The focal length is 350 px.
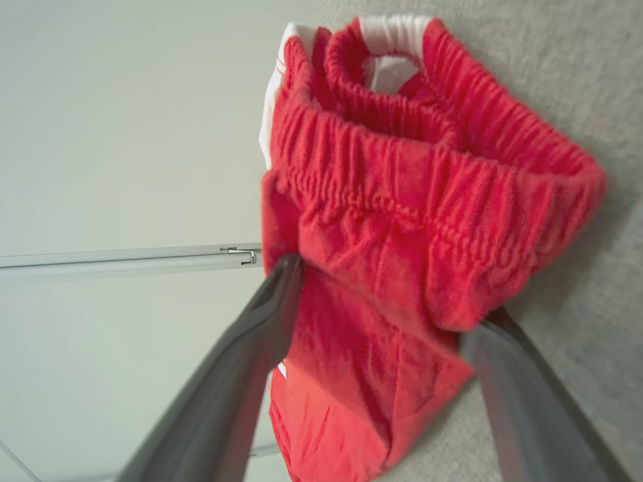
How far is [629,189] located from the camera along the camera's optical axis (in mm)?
57

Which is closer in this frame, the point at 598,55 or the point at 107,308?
the point at 598,55

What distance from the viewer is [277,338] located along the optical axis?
88 millimetres

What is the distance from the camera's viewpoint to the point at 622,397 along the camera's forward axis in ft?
0.211

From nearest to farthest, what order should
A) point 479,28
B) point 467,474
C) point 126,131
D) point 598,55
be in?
point 598,55
point 479,28
point 467,474
point 126,131

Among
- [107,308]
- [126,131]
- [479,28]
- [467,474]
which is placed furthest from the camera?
[107,308]

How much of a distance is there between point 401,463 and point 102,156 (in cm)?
67.1

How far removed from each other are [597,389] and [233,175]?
69.2 centimetres

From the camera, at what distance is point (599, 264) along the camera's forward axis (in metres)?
0.064

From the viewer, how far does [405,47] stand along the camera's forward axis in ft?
0.311

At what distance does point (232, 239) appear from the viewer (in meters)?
0.795

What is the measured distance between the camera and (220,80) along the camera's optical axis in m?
0.595

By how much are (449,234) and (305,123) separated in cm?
4.3

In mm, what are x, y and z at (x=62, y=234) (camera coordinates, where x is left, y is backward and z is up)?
(479, -696, 13)

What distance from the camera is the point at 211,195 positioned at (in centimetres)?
71.8

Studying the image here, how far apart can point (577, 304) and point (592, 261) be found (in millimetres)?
10

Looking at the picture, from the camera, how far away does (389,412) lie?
0.395ft

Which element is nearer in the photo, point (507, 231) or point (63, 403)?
point (507, 231)

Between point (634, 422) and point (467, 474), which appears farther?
point (467, 474)

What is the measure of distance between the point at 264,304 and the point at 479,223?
0.052m

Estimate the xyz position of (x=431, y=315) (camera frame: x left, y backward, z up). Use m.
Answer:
(-0.027, -0.083, -0.018)

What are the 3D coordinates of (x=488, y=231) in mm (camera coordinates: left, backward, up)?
(-34, -68, 2)

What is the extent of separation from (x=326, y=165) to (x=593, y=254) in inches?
2.38
